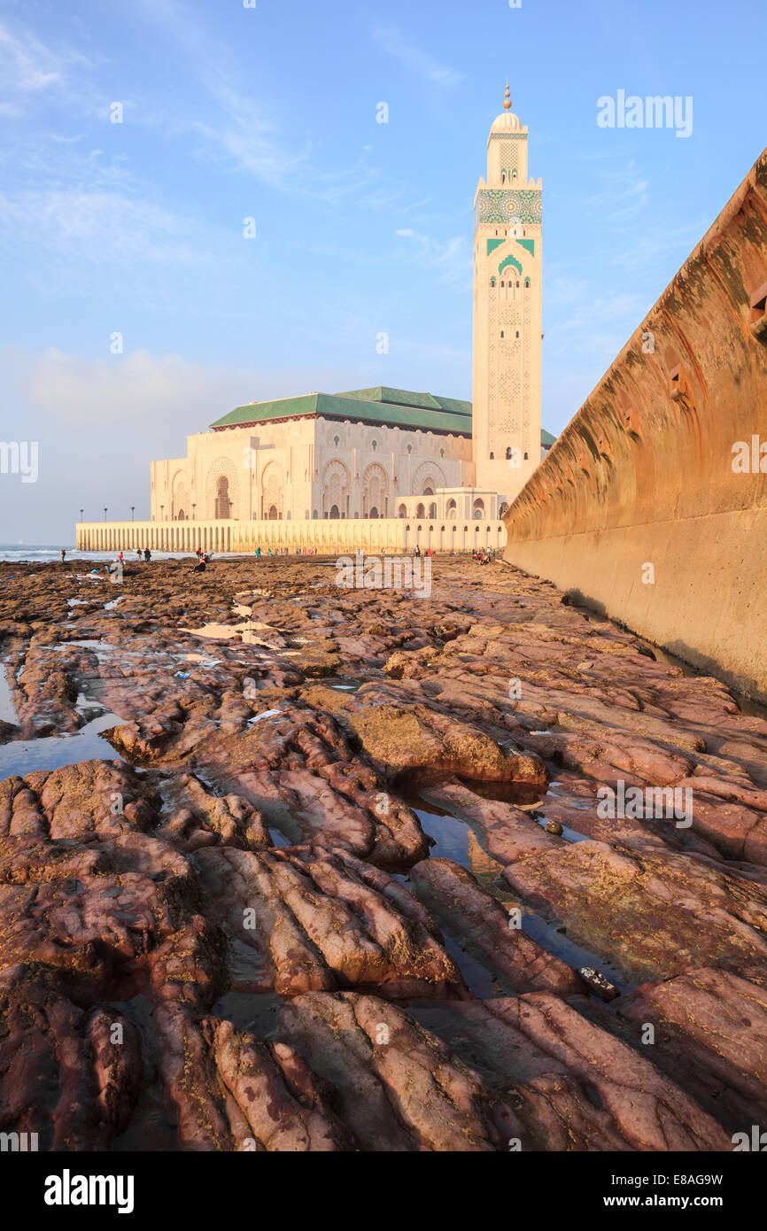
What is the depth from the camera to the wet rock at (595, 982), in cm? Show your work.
Edge pixels: (579, 967), (613, 1000)
Physical size across the line of sight ≈ 20.4 cm
Size in pixels = sqrt((613 - 579)^2 + (1000 - 967)^2) = 47 px
Focal length ≈ 700 px
Depth = focal length * physical size / size in pixels = 700 * 20.4 / 47 = 303.8 cm
